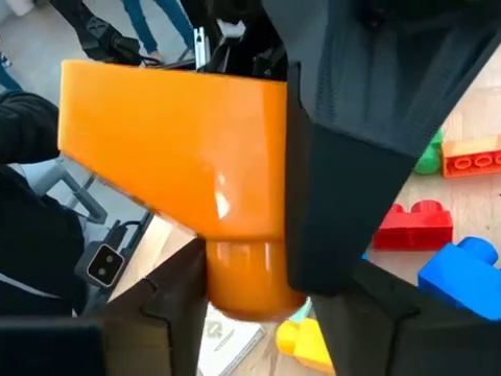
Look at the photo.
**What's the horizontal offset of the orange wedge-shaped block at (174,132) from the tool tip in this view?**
Something like 2.3 centimeters to the left.

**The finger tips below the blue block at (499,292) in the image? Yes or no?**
No.

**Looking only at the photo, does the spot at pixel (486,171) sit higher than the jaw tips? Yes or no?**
Yes.

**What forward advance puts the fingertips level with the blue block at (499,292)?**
Roughly 9.8 centimeters.

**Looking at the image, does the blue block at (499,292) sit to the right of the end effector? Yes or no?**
yes

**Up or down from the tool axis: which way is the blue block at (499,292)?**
Move the gripper down.

